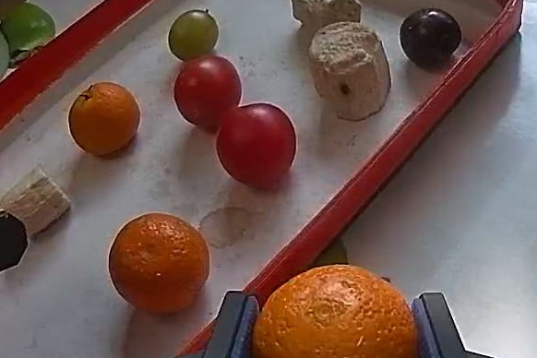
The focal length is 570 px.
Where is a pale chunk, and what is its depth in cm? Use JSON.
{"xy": [349, 62], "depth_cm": 22.9}
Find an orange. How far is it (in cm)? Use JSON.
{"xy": [333, 336], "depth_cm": 10.3}
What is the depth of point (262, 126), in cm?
21.5
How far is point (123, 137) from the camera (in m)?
0.254
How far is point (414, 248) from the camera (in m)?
0.202
